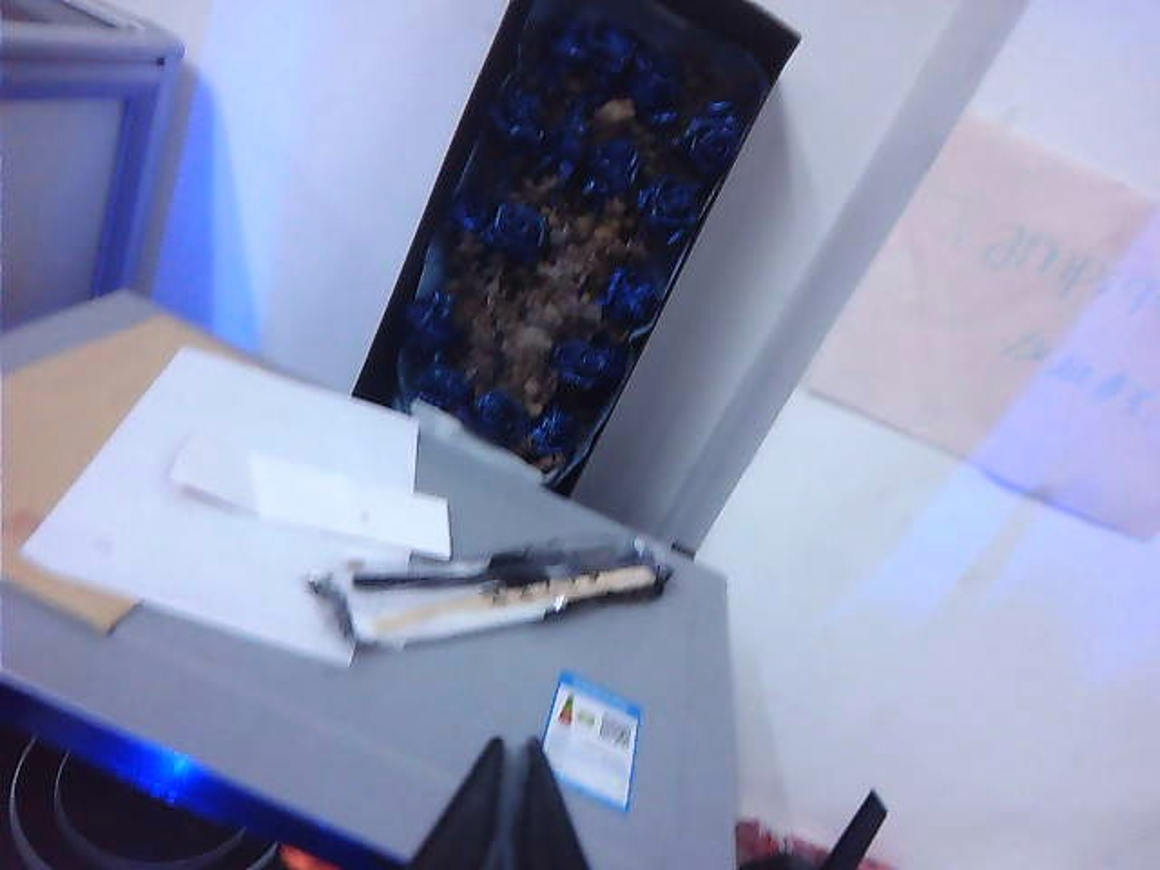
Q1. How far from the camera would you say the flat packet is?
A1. 43.1 cm.

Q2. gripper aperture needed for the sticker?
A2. 4.5 cm.

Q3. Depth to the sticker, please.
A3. 38.9 cm.

